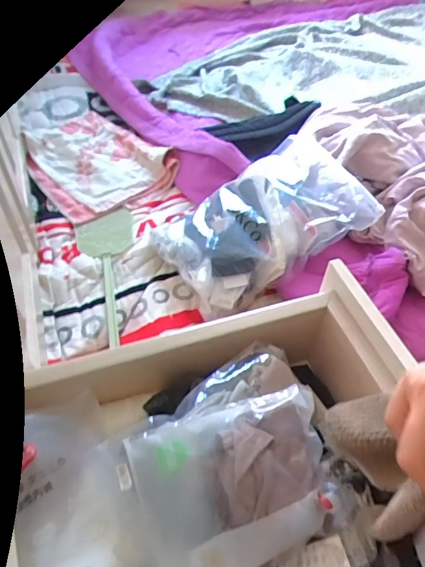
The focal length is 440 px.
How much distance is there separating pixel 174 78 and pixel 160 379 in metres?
1.103

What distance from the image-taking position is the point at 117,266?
2.815 ft

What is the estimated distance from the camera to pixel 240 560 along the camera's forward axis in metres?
0.355

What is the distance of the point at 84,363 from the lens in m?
0.421

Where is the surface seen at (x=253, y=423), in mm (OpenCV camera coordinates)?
(36, 123, 386)

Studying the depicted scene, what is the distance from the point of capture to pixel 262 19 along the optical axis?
64.08 inches

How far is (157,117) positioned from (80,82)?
0.340 meters

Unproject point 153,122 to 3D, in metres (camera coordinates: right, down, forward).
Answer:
(-0.150, -0.411, 1.117)

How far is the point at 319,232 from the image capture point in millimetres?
789

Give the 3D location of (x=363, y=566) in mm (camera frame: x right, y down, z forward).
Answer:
(128, 238, 369)

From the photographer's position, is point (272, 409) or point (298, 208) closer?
point (272, 409)

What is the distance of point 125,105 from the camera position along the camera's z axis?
1157mm

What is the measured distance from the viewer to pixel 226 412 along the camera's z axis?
1.308 feet

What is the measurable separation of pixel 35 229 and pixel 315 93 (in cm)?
88.3

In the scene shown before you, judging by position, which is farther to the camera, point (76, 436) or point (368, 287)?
point (368, 287)

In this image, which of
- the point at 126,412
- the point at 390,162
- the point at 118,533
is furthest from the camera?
the point at 390,162

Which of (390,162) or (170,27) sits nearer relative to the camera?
(390,162)

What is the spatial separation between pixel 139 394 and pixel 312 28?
1.527 meters

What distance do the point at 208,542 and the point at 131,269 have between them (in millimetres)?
574

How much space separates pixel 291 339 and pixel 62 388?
0.839ft

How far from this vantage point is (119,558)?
360mm

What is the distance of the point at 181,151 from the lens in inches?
39.81

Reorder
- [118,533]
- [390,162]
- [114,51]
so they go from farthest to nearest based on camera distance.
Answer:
[114,51] > [390,162] > [118,533]
